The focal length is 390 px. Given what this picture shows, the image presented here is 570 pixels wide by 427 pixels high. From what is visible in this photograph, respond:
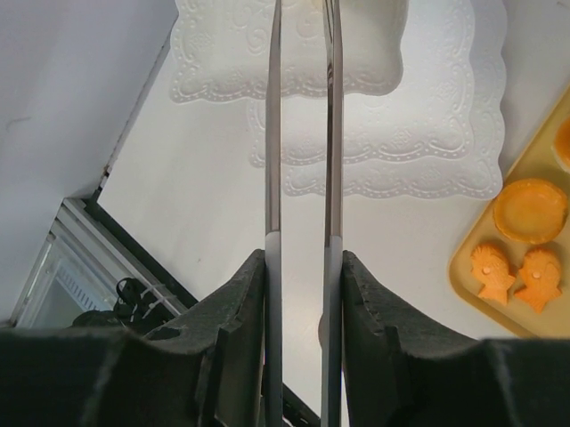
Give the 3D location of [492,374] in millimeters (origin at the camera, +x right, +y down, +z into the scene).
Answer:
(18, 14, 33)

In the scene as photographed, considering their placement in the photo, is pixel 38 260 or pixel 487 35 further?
pixel 38 260

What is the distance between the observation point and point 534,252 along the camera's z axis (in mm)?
354

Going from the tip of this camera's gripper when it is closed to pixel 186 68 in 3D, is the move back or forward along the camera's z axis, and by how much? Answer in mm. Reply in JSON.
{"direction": "forward", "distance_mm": 95}

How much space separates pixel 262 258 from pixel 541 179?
0.33m

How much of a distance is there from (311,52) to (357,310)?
0.16 metres

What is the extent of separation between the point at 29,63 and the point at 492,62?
581 mm

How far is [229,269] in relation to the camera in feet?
1.76

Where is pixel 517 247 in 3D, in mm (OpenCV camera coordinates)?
(234, 34, 369)

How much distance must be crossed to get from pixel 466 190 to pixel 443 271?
0.09 m

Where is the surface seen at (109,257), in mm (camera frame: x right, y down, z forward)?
(-284, 72, 642)

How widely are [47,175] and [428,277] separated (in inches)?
24.14

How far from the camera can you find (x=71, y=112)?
0.62 metres

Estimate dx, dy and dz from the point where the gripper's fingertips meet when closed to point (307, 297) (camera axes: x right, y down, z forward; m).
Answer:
(0.021, 0.088, 0.331)

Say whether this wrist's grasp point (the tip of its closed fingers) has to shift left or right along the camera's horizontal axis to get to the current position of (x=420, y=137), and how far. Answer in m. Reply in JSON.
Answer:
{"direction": "right", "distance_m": 0.098}

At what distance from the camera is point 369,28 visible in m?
0.19

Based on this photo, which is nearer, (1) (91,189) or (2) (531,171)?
(2) (531,171)

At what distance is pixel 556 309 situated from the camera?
13.92 inches

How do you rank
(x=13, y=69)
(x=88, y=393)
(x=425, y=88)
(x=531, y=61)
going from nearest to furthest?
(x=88, y=393)
(x=425, y=88)
(x=531, y=61)
(x=13, y=69)

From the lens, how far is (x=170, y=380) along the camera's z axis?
0.05m

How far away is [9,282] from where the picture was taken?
2.355ft

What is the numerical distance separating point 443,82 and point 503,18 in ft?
0.56

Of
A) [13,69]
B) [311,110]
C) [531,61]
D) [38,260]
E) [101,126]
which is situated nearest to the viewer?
[311,110]

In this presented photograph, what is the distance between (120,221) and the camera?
63.6 cm

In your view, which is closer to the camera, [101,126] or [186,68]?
[186,68]

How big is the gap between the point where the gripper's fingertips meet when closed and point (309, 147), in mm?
206

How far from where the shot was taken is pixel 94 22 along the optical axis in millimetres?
570
